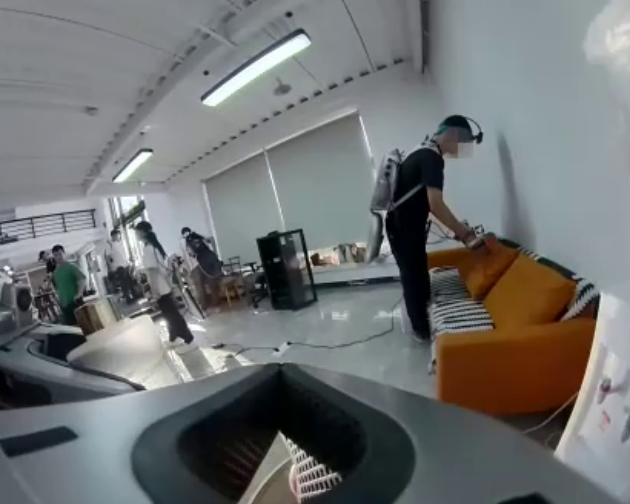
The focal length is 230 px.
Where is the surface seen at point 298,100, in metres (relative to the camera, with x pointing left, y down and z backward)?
(0.196, -2.267, -3.124)

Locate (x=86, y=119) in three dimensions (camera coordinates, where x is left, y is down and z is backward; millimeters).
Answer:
(2483, -1517, -1649)

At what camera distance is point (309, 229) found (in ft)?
12.58

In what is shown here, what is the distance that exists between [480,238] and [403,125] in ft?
7.39

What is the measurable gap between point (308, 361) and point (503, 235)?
1908 millimetres

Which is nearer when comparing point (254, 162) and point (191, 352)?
point (191, 352)

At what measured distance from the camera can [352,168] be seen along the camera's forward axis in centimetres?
337.1

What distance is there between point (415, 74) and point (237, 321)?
4.16 m

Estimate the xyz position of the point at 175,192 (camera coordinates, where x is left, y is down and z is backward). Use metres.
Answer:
(3.217, -1.406, -4.761)

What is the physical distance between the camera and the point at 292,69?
2335 mm

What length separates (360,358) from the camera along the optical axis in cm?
172.3

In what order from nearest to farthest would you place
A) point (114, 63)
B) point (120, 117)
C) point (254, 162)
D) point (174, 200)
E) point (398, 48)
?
point (114, 63) → point (120, 117) → point (398, 48) → point (254, 162) → point (174, 200)

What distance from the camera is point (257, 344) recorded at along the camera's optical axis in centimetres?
224.6

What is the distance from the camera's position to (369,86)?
2.87 metres

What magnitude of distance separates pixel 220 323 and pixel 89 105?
10.285 ft

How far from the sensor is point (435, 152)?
136.5 centimetres

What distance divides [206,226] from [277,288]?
8.059 ft

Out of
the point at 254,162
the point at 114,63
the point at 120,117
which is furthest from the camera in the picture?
the point at 254,162

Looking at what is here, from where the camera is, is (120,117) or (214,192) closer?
(120,117)

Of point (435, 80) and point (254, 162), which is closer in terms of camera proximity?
point (435, 80)

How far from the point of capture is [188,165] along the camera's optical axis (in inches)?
166.79

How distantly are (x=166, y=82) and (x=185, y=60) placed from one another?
1.030ft

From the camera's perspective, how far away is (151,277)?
90.80 inches
